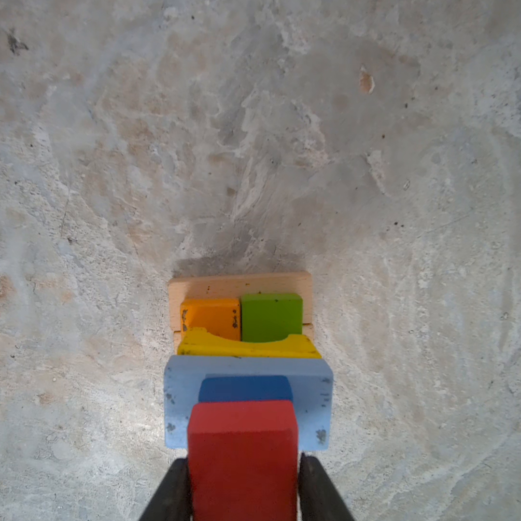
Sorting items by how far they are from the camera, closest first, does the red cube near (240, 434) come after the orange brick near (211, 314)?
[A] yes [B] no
[B] no
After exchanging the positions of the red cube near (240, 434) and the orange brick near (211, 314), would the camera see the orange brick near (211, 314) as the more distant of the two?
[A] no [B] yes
[A] no
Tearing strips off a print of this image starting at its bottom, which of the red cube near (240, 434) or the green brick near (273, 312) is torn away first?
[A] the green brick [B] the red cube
[B] the red cube
